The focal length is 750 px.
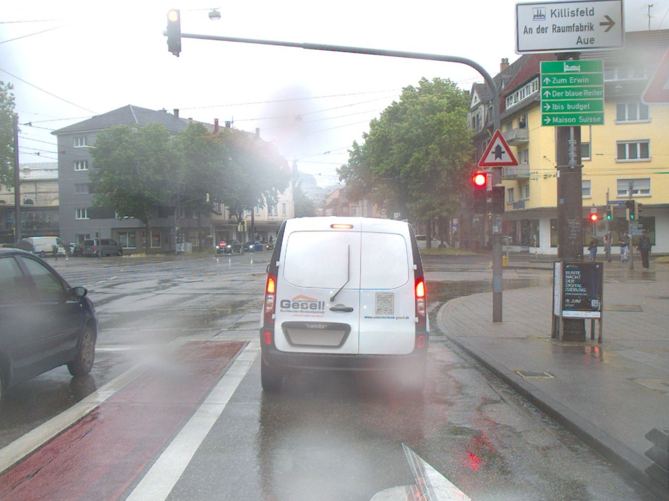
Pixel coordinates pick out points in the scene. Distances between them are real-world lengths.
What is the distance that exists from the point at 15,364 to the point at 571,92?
9.23m

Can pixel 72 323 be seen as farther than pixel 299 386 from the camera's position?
Yes

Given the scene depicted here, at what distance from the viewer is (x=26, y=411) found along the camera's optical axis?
6122 mm

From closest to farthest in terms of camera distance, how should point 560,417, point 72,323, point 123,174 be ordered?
point 560,417
point 72,323
point 123,174

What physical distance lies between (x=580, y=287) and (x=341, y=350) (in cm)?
612

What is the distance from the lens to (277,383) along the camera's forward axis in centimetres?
741

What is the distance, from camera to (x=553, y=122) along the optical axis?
11959 mm

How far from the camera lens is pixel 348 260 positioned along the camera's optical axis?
293 inches

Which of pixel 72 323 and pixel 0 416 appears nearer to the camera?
pixel 0 416

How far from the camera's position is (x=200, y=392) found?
7730 mm

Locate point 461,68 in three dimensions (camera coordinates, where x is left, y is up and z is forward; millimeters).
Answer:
(-2120, 2892, 12385)

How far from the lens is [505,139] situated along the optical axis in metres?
15.3

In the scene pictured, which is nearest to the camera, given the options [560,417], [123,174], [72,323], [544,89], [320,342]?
[560,417]

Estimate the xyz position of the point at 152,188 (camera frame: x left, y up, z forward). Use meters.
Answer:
(19.17, 6.28, 79.11)

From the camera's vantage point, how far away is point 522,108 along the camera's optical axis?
12.3 meters

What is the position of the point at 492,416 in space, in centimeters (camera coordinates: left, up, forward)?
(-153, -153, 720)

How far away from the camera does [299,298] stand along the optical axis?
7.43m

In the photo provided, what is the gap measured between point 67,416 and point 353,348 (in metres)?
2.67

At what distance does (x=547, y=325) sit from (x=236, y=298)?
29.8 feet

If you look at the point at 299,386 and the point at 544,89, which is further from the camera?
the point at 544,89

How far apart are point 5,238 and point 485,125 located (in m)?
8.50

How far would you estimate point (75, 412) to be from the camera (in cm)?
685

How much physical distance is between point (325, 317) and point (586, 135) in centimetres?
673
